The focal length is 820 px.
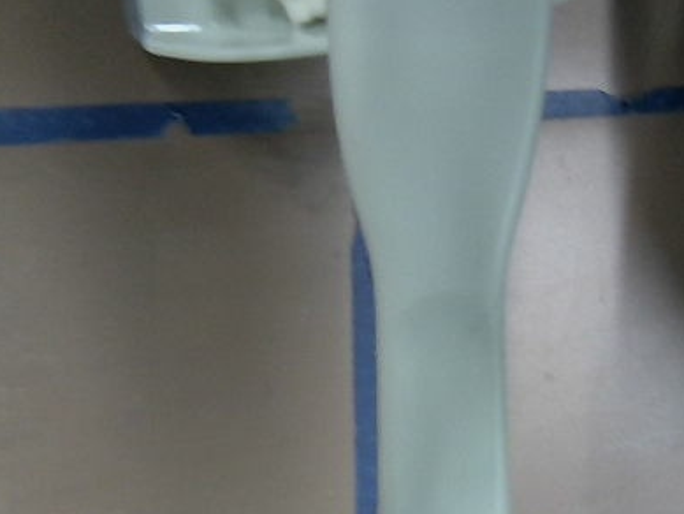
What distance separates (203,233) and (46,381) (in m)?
0.064

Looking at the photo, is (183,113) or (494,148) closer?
(494,148)

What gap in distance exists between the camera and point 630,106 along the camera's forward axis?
1.023 feet

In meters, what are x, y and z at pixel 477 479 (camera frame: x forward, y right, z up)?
(0.141, 0.024, -0.039)

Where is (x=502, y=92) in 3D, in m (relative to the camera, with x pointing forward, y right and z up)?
(0.136, 0.027, 0.027)

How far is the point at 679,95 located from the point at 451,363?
0.751 feet

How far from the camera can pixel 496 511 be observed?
0.142 meters

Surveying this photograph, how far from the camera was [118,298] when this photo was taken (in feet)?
0.824

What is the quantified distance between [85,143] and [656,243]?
22.8 centimetres

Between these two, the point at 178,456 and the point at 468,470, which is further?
the point at 178,456

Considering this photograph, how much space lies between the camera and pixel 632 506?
366 millimetres

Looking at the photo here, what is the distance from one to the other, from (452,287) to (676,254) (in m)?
0.234

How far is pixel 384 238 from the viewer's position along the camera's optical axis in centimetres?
14.3

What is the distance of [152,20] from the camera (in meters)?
0.233

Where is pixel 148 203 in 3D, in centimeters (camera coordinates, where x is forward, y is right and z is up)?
(24.8, -5.8, 1.6)

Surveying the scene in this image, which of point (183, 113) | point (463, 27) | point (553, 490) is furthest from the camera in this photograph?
point (553, 490)

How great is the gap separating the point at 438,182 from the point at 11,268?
0.488 ft

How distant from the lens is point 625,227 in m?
0.325

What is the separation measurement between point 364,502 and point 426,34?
0.706 feet

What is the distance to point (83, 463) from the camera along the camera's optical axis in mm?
259

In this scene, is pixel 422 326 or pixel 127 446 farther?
pixel 127 446

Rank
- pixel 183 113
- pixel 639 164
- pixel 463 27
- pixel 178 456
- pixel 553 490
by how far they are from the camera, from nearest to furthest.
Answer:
1. pixel 463 27
2. pixel 183 113
3. pixel 178 456
4. pixel 639 164
5. pixel 553 490

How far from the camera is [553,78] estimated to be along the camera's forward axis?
29.4cm
